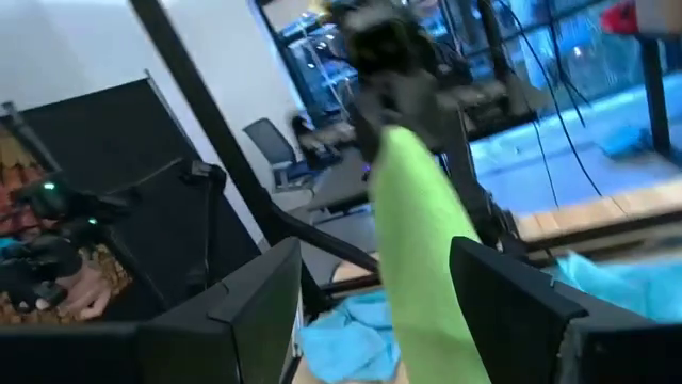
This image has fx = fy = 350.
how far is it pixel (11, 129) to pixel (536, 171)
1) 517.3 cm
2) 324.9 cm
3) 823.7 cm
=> 2
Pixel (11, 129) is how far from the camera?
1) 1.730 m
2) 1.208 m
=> 1
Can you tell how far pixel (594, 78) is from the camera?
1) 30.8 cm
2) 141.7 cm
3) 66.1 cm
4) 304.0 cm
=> 4
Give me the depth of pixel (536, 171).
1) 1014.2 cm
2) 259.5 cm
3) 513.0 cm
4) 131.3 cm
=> 2
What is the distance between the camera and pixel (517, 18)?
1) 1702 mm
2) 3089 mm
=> 2
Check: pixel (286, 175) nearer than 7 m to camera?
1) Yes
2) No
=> 1
